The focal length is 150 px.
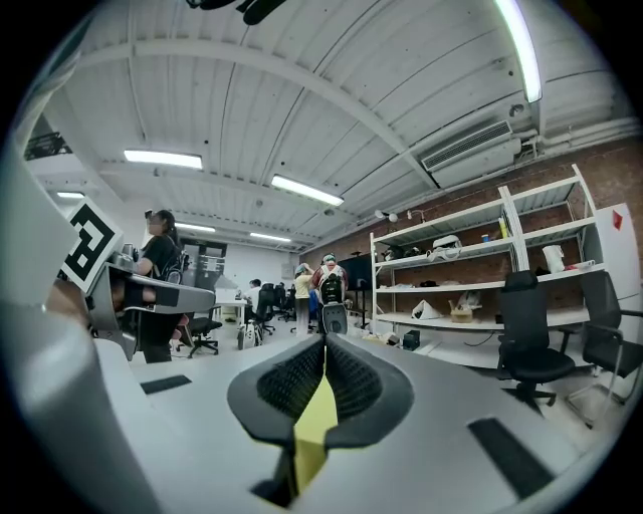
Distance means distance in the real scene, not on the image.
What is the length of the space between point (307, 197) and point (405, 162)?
79.40 inches

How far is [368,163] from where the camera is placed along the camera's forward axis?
2.152 meters

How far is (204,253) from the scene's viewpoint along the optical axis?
4.949 meters

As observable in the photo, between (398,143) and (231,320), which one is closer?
(398,143)

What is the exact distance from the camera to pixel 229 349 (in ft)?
6.738

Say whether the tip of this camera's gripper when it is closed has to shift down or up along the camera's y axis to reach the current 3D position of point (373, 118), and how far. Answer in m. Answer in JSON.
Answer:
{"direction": "up", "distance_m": 1.605}

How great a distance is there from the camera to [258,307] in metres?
3.054

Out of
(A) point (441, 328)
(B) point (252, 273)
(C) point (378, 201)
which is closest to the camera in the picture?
(A) point (441, 328)

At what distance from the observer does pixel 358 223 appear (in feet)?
12.590

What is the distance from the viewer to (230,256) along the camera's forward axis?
17.303ft

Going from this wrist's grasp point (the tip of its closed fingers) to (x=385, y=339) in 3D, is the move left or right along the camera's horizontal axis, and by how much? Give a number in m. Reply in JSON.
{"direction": "right", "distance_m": 0.841}

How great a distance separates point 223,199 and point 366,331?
405.1cm

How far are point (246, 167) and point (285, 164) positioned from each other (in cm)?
67.7

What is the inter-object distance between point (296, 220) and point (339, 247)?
147.0 centimetres

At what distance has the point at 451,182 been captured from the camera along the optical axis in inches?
74.76

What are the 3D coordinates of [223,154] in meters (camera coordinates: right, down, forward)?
(-1.568, -1.586, 1.817)

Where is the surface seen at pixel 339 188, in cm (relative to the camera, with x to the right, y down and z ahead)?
(25.7, -135.1, 282.3)

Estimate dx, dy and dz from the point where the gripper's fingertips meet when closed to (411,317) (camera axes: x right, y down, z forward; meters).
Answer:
(1.215, 0.802, 1.810)

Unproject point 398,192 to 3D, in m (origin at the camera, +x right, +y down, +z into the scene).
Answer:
(1.498, -1.350, 2.852)

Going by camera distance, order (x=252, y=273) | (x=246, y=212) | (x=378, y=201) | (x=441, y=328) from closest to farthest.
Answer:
(x=441, y=328)
(x=378, y=201)
(x=246, y=212)
(x=252, y=273)

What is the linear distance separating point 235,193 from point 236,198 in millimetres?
204

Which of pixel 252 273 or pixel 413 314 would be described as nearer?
pixel 413 314

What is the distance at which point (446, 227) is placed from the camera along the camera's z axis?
1.889 metres

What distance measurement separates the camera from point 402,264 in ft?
7.611

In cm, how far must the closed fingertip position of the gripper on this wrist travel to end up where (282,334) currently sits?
367.5

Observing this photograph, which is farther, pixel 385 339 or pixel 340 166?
pixel 340 166

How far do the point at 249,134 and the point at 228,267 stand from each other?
4.901 metres
